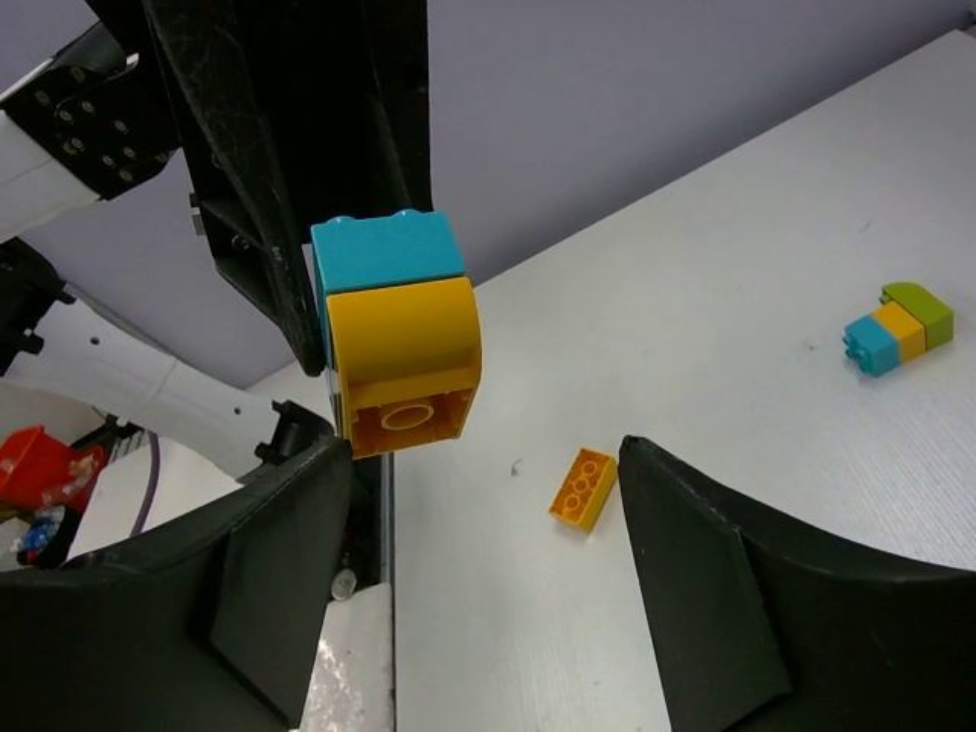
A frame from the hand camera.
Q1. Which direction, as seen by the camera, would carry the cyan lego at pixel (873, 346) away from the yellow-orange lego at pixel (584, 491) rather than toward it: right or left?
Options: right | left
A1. right

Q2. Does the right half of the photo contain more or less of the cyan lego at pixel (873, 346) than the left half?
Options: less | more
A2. more

